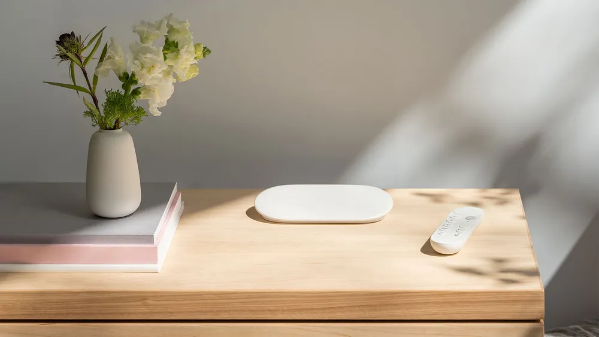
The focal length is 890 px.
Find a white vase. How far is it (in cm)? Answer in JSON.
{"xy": [112, 175], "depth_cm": 96.1}
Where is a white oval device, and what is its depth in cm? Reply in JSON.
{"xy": [323, 203], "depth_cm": 106.6}
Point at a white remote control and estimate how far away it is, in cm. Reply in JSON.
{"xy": [456, 230], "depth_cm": 98.1}
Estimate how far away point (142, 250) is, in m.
0.92
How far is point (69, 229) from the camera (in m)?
0.95
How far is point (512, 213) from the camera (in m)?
1.06
